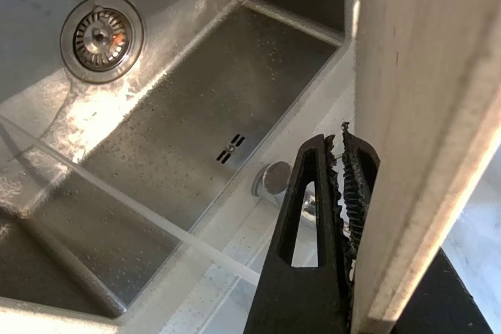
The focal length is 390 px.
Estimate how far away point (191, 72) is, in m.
0.602
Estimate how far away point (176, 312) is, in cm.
53.3
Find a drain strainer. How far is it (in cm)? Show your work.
Location: (103, 25)
Edges: (60, 38), (142, 38)
Apparent size = 142 - 60 = 82 px
True size: about 10.8 cm
Depth = focal length * true size / apparent size = 390 * 10.8 / 82 = 51.4 cm
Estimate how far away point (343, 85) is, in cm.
65.9
